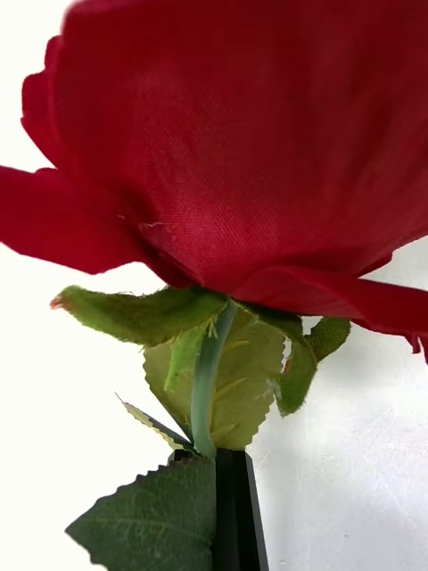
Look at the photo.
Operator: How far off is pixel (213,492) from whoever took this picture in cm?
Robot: 8.5 cm.
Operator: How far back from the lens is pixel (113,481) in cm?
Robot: 16.9 cm.
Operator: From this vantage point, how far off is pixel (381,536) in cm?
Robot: 14.8 cm.
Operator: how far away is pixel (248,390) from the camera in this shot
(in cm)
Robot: 10.6 cm.
